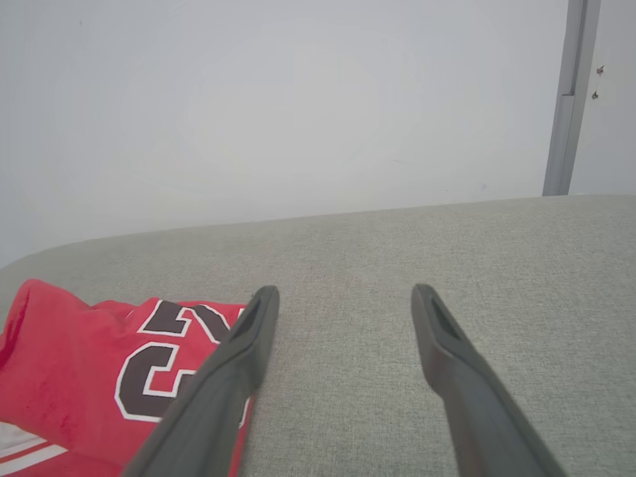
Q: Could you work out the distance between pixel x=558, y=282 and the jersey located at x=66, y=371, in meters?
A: 0.377 meters.
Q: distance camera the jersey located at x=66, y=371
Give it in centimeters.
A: 22.4 centimeters.
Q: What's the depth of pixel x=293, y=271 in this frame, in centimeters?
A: 34.7 centimeters.
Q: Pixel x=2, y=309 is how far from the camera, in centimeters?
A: 45.1 centimeters.
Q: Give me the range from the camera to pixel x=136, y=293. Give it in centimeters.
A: 38.2 centimeters.
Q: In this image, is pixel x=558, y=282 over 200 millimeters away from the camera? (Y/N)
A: Y.
